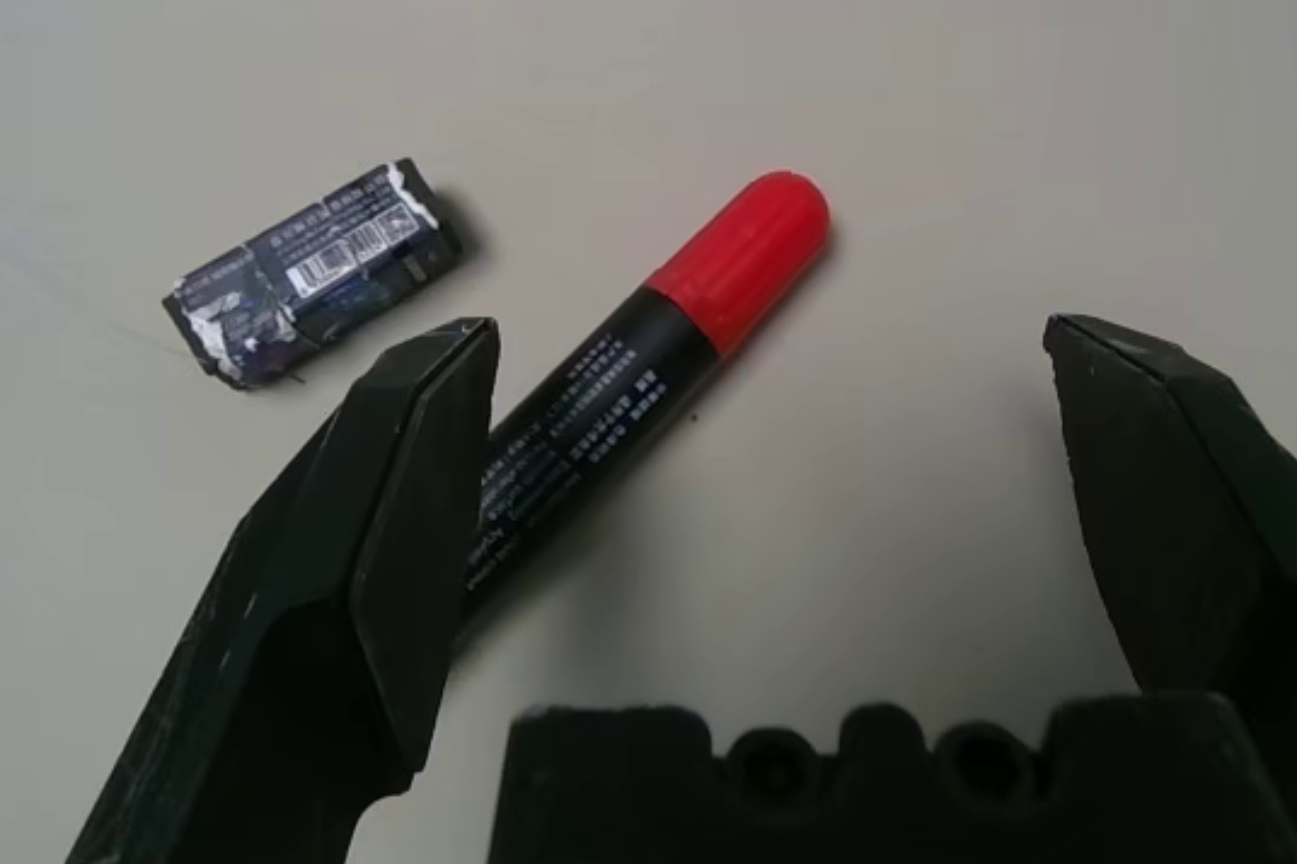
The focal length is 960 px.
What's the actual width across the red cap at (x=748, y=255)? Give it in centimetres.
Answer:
1.6cm
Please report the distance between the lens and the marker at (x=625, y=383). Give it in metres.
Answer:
0.143m
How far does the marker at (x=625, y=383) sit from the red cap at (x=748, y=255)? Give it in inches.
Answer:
1.1in
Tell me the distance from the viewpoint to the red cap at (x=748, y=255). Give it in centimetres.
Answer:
15.2cm
